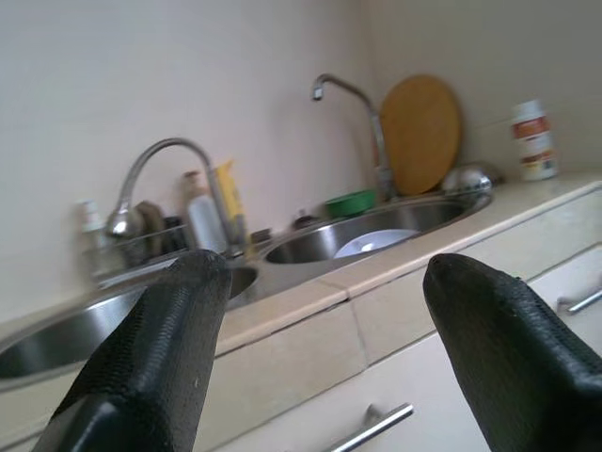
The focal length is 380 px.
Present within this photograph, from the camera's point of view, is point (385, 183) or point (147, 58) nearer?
point (147, 58)

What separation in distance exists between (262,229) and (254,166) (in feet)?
0.508

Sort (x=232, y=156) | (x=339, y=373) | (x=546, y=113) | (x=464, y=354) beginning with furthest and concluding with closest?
(x=232, y=156), (x=546, y=113), (x=339, y=373), (x=464, y=354)

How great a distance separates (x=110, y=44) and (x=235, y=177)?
1.288 ft

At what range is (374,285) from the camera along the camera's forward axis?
38.6 cm

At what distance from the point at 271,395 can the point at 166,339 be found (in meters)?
0.313

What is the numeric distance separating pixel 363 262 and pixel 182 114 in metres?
0.620

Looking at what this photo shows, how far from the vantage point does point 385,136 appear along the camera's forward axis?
1014 mm

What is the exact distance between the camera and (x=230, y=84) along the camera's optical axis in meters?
0.913

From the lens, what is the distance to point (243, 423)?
0.335 meters

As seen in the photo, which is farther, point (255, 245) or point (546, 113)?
point (255, 245)

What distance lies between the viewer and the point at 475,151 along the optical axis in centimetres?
83.5

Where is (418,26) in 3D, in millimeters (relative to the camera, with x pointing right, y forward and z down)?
(264, 888, -462)

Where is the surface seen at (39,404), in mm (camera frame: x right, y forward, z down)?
(-209, 302, 141)

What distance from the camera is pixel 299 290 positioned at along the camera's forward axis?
41.7cm

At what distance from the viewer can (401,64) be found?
961mm

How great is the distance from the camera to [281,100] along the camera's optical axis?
0.959m

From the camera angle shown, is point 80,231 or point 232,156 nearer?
point 80,231

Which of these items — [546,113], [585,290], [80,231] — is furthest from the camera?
[80,231]

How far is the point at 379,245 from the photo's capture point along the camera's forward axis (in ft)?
2.424

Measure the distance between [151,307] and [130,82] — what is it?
3.009 feet

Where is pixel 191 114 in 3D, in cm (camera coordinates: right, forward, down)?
(-26.1, 88.4, -25.6)

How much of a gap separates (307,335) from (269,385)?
5.5cm
